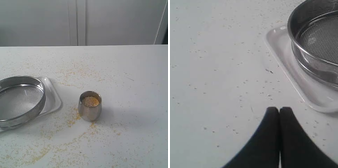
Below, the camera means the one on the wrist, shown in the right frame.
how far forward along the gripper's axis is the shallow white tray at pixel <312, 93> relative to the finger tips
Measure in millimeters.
Approx. 159 millimeters.
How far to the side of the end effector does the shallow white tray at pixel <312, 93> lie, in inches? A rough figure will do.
Right 2 inches.
